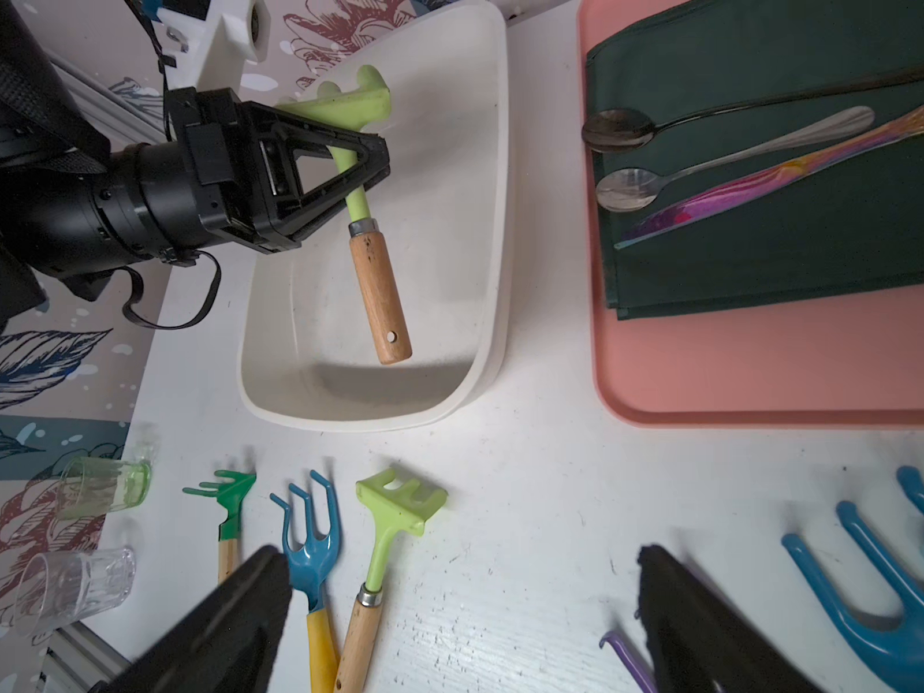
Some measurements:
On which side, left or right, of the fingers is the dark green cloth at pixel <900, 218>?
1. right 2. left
1
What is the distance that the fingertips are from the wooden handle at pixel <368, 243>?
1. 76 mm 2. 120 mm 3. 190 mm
3
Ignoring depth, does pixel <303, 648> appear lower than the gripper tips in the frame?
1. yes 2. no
1
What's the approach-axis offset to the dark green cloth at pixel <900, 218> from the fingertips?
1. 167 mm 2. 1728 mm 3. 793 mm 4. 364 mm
1
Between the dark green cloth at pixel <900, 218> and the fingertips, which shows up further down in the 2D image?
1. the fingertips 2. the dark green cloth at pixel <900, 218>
1
